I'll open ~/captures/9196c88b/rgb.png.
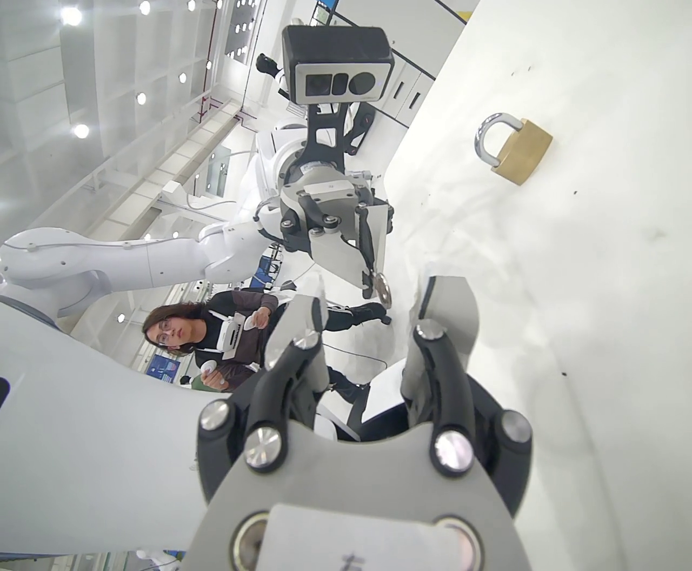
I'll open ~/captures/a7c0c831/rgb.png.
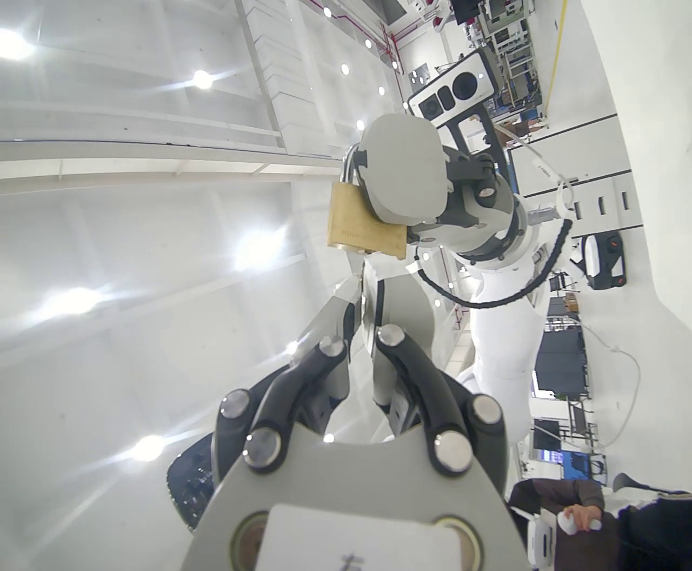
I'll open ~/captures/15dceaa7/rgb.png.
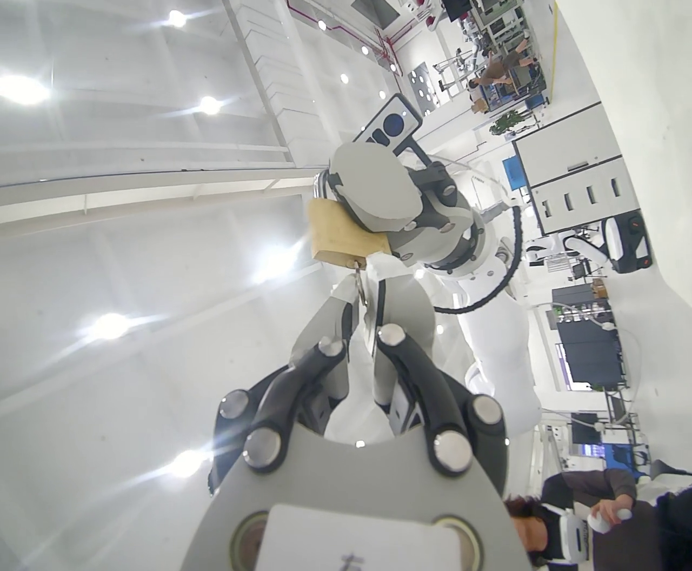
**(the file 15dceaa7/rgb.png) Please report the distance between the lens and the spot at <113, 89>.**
I'd estimate 2220 millimeters.

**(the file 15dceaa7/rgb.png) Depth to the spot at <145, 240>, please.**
The spot at <145, 240> sits about 2242 millimeters away.

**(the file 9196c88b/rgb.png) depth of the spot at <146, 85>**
Maybe 3550 millimeters.

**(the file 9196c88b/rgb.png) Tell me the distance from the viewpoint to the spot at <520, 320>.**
Maybe 188 millimeters.

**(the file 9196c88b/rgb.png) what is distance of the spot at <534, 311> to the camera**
Depth: 181 millimeters.

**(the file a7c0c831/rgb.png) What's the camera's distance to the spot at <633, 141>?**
Close to 369 millimeters.

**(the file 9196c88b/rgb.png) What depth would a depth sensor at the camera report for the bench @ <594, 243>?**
Looks like 156 millimeters.

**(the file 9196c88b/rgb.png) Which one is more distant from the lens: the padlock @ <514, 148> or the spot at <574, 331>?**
Probably the padlock @ <514, 148>.

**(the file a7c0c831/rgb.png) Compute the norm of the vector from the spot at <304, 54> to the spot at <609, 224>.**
Roughly 5229 millimeters in a straight line.

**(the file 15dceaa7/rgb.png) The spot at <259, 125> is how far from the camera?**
3436 millimeters or so.

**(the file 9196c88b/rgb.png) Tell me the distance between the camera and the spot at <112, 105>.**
Around 3119 millimeters.

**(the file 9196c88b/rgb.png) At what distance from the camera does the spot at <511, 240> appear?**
The camera is 214 millimeters from the spot at <511, 240>.

